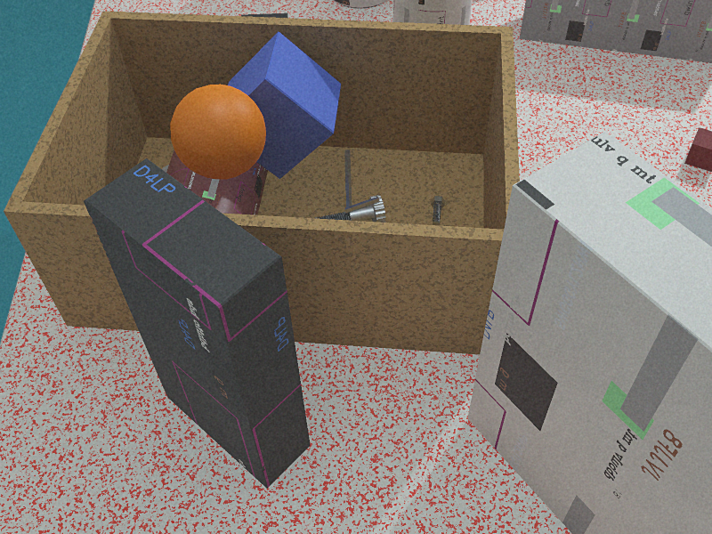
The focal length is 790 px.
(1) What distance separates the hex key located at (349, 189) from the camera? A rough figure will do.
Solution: 60 cm
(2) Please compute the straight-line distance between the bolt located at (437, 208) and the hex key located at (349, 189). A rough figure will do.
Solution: 7 cm
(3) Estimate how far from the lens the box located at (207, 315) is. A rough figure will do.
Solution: 34 cm
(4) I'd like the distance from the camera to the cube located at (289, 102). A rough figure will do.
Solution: 53 cm
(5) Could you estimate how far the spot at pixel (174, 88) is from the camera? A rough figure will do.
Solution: 63 cm
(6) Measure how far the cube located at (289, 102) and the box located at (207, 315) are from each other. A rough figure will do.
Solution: 23 cm
